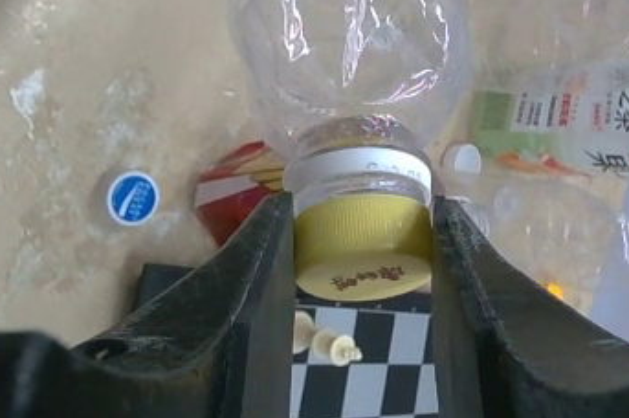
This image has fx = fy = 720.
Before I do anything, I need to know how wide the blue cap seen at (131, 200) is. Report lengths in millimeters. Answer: 27 mm.
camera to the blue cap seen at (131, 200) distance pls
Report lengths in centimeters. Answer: 37.9 cm.
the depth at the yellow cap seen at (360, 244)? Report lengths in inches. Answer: 5.4 in.
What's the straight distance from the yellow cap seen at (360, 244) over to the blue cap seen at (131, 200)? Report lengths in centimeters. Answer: 27.3 cm.
